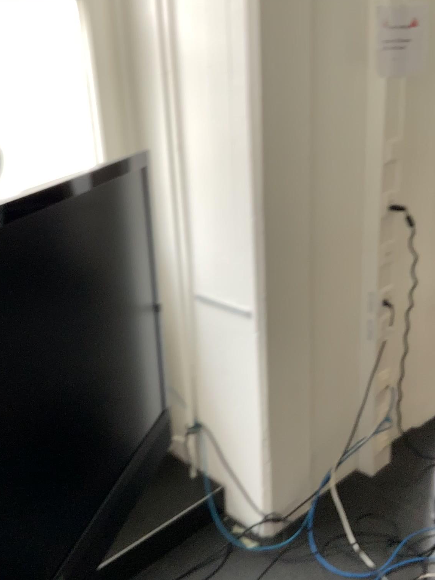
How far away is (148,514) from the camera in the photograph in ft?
6.92

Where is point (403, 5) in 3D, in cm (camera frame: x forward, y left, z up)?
(201, -60, 93)

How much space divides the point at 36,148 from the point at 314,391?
132 cm

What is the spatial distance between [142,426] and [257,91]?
95 cm

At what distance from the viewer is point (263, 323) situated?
193cm

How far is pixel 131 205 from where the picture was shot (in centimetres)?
148

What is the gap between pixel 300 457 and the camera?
2248mm

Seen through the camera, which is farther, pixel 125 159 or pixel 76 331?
pixel 125 159

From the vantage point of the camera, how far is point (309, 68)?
184 centimetres

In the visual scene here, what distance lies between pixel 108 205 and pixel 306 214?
0.80 m

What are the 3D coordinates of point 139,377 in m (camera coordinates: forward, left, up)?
(1.59, 0.20, -0.23)

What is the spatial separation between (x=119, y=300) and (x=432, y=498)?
1.58 m

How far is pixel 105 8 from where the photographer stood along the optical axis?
1.96m

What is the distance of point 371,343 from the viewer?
2.32 meters

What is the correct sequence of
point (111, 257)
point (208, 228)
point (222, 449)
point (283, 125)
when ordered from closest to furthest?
point (111, 257), point (283, 125), point (208, 228), point (222, 449)

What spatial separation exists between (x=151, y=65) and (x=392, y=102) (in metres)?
0.81

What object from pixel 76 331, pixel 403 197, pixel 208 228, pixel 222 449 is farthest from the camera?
pixel 403 197

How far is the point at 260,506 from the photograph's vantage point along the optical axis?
2182mm

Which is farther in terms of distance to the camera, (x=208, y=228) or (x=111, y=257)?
(x=208, y=228)

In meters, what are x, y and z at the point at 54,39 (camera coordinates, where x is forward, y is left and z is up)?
(2.08, 0.56, 0.85)

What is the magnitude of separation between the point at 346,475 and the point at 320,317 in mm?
715

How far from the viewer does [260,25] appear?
1629mm

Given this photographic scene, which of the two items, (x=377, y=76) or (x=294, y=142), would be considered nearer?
(x=294, y=142)
